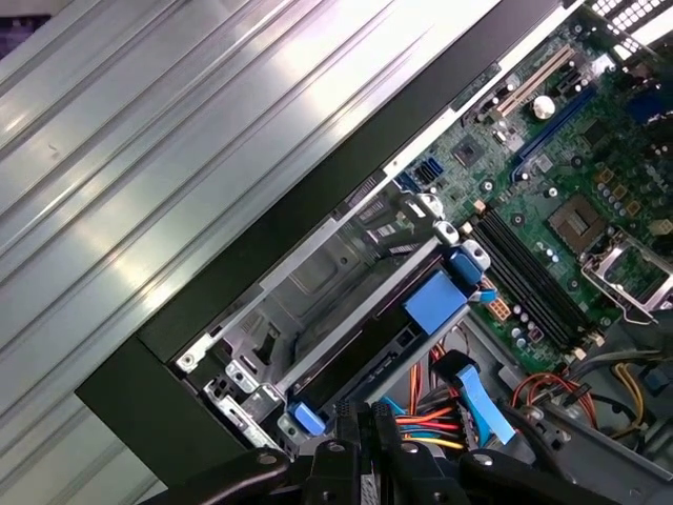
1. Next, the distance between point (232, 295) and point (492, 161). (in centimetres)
26.1
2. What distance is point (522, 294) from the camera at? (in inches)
13.5
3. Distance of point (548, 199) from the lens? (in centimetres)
35.3
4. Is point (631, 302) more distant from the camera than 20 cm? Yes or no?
yes
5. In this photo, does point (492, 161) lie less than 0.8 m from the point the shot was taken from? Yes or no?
yes
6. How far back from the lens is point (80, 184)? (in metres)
0.340
